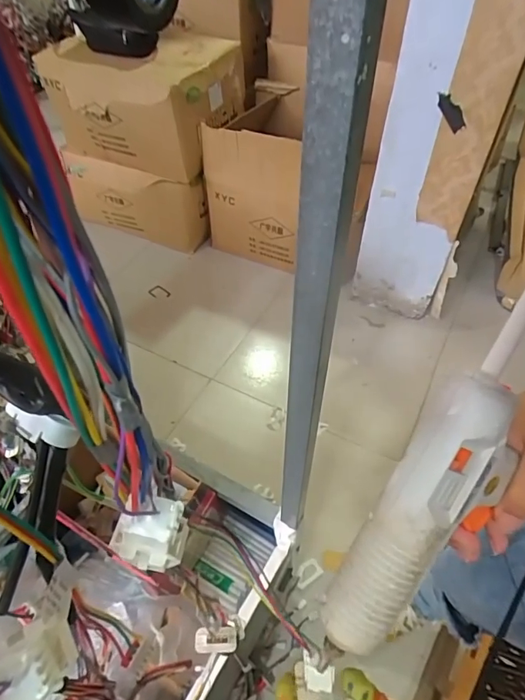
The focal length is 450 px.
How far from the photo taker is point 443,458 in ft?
0.79

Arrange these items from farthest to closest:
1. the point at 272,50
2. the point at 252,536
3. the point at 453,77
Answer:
the point at 272,50 → the point at 453,77 → the point at 252,536

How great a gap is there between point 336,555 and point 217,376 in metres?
0.61

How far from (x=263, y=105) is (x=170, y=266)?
0.65 m

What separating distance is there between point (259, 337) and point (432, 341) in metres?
0.57

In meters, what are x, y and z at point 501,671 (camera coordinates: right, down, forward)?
(0.378, 0.509, 0.706)

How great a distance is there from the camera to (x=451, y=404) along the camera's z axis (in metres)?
0.24

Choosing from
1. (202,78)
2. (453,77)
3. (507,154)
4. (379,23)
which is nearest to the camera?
(379,23)

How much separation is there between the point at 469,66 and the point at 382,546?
1.12 meters

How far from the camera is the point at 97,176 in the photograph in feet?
5.41

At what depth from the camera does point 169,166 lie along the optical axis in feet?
4.91

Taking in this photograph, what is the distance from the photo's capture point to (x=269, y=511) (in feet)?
2.59

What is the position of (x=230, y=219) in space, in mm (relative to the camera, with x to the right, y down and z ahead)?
(-112, -458, 1570)

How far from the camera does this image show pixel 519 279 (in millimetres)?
1389

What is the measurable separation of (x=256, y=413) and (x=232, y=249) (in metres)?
0.70

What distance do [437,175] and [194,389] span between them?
2.923 ft

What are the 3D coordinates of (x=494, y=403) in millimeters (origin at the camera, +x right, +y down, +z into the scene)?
(122, 28, 235)

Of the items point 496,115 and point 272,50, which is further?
point 272,50

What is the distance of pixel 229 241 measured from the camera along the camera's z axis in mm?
1646

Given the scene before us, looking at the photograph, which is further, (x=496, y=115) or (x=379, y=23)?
(x=496, y=115)

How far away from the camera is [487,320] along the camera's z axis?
4.898 feet

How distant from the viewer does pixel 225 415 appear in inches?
50.77

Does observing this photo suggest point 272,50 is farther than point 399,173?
Yes
